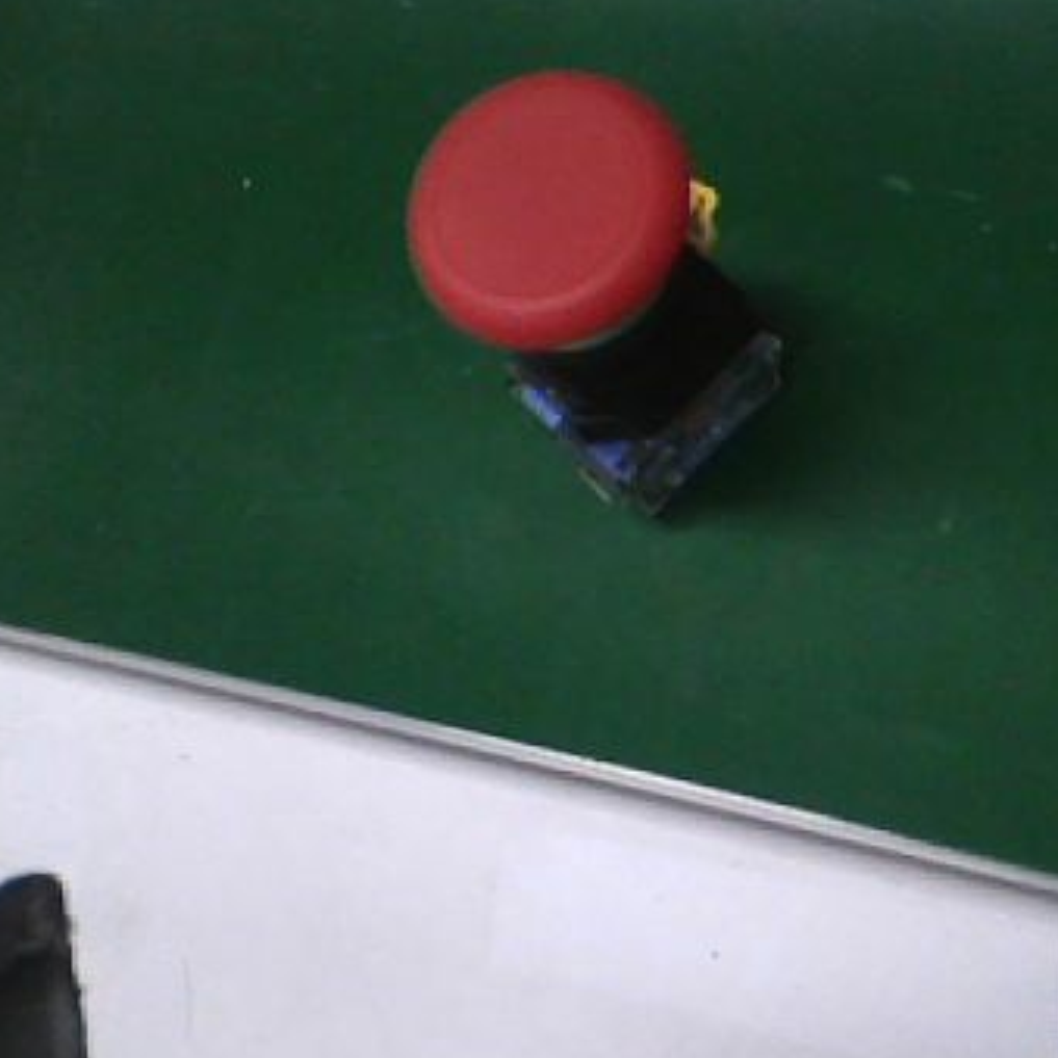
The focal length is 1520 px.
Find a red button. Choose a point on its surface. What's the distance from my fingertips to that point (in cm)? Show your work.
Where the fingertips would meet: at (589, 973), depth ≈ 11.7 cm
Red button: at (547, 223), depth ≈ 17.8 cm
Ahead = object depth - fingertip depth = 17.8 - 11.7 = 6.1 cm
Right of the fingertips ≈ -0.5 cm
Down from the fingertips ≈ -7.1 cm
Total distance = √(ahead² + right² + down²) = √(6.1² + (-0.5)² + (-7.1)²) = 9.4 cm
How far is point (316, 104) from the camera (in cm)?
29.1
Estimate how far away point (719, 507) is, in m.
0.250
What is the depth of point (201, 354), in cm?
28.3
